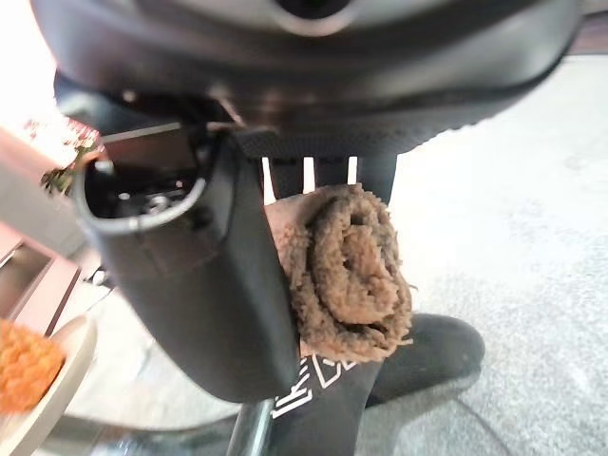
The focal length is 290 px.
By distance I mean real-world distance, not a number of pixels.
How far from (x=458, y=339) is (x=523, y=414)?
0.381 feet

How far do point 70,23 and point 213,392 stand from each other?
0.294 feet

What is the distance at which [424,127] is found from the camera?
62 mm

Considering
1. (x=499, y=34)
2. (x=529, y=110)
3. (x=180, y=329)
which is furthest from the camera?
(x=529, y=110)

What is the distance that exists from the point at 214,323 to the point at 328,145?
0.05m

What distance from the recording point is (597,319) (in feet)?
1.25

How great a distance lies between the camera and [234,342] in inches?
2.92

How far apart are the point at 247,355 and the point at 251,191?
4.4 centimetres

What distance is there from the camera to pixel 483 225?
1.868 feet

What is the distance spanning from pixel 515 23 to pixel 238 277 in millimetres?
68

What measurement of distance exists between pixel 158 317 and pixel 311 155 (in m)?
0.06

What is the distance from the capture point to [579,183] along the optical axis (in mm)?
514

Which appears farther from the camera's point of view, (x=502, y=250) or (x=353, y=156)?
(x=502, y=250)

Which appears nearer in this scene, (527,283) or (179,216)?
(179,216)

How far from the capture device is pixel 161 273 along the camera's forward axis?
6.0cm

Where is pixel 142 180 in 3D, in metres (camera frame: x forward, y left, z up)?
(0.063, 0.035, 0.012)

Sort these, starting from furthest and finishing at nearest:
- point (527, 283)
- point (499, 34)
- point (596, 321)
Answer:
1. point (527, 283)
2. point (596, 321)
3. point (499, 34)

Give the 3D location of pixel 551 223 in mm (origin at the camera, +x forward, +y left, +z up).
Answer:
(494, -427, 23)

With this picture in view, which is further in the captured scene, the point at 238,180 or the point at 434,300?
the point at 434,300

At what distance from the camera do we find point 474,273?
515mm

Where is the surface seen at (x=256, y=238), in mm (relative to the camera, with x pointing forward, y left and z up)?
(71, 12, 0)

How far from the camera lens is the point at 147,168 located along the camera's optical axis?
62 mm

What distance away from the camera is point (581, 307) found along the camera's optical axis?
0.40 m
